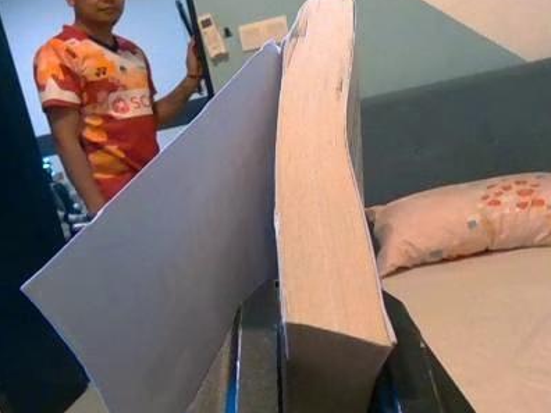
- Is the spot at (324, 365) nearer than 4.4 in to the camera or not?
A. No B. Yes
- B
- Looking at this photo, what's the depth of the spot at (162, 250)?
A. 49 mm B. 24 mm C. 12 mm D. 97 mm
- D
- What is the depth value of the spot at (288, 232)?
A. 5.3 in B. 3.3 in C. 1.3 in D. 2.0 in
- B
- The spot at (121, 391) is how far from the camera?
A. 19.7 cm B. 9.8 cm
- B
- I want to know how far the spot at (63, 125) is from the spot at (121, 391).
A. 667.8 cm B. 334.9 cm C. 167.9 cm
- C
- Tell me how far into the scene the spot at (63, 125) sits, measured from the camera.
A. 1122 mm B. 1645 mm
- B
